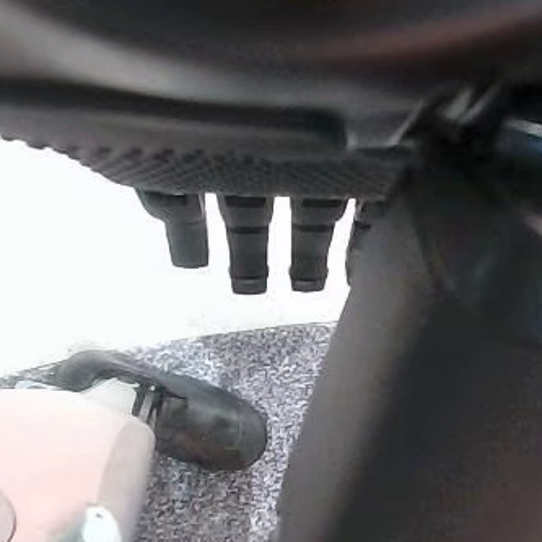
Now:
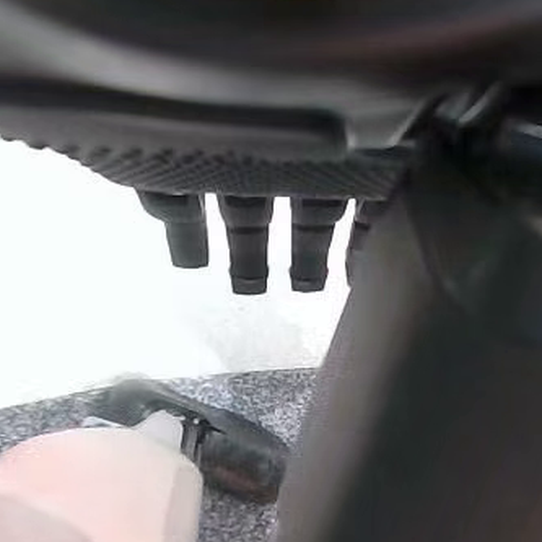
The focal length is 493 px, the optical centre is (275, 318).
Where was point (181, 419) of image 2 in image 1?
[135, 386]
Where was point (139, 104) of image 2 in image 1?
on the gripper
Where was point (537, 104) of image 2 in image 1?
on the gripper
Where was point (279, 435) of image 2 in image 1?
[246, 398]
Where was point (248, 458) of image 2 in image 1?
[212, 423]
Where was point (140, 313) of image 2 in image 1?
[88, 280]
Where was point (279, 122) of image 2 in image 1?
on the gripper
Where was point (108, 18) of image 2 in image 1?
on the gripper
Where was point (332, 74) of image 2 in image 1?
on the gripper
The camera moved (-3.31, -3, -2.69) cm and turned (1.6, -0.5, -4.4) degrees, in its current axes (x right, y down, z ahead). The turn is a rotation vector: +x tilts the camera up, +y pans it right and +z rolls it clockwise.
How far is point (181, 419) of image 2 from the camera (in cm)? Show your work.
In image 1: (135, 386)
Lens distortion: small
Corrected for the turn = (135, 386) rotated by (-1.6, 0.5, 4.4) degrees = (134, 389)
Disparity in x = 134 - 181 = -47 px
Pixels from centre = 134 - 275 = -141 px
Depth = (focal length * move right - pixels from centre * move ahead) / disparity = (493 * (-3.31) - (-141) * (-2.69)) / (-47) = (-1631.83 - 379.29) / (-47) = -2011.12 / (-47) = 42.8 cm
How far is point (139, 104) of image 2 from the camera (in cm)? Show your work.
In image 1: it moves with the camera, so can't triangulate
Estimated depth ~ 6.0 cm
